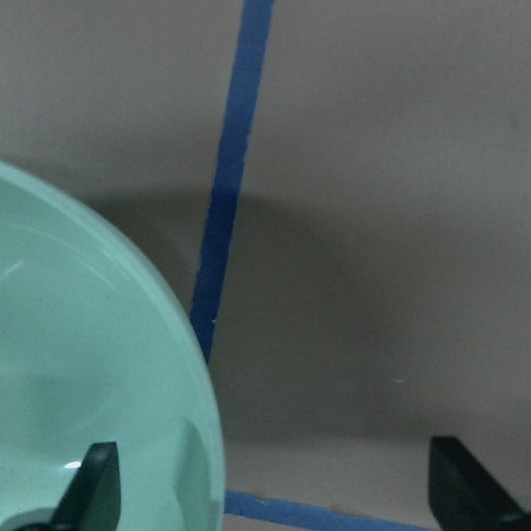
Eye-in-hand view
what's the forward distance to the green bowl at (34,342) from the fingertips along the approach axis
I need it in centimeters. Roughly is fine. 2 cm
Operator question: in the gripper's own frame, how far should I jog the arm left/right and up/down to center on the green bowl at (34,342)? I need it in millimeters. left 81 mm; up 29 mm
